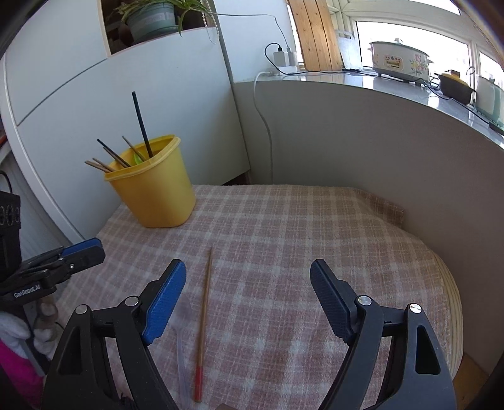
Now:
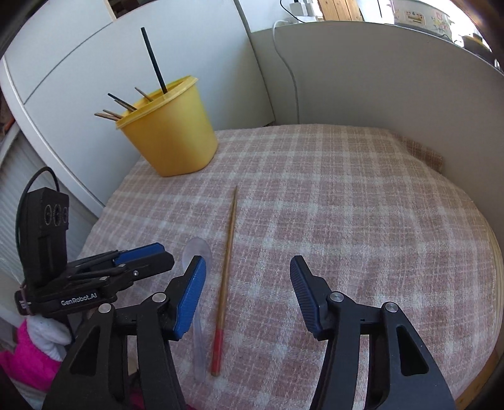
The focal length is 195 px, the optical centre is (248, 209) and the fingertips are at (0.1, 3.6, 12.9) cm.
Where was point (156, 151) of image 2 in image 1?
[139, 204]
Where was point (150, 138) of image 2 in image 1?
[135, 193]
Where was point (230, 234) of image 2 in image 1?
[206, 290]
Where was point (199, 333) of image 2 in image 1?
[182, 369]
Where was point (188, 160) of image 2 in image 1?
[169, 215]
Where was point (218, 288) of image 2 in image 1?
[197, 334]
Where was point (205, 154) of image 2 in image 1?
[184, 210]
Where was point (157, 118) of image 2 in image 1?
[143, 179]
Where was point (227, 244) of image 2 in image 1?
[204, 298]
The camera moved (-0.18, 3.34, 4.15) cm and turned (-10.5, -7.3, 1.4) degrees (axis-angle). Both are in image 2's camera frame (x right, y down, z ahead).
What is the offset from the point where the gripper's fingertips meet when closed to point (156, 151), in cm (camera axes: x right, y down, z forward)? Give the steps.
In image 1: (139, 204)
Lens distortion: too large to triangulate
Depth ~ 27.4 cm
Right of the camera ~ -14.7 cm
Down from the camera ~ -9.3 cm
Offset = (right, down, depth) - fingertips = (-14.7, -9.3, 27.4) - (0.1, 3.6, 12.9) = (-14.8, -12.9, 14.5) cm
If I closed now, would that point be between the fingertips? no
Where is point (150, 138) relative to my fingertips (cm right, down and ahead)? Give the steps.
In image 1: (135, 193)
Lens distortion: too large to triangulate
Depth ~ 25.0 cm
Right of the camera ~ -14.6 cm
Down from the camera ~ -10.6 cm
Offset = (right, down, depth) - fingertips = (-14.6, -10.6, 25.0) - (0.1, 3.6, 12.9) = (-14.7, -14.2, 12.1) cm
If I closed now, would that point be between the fingertips? no
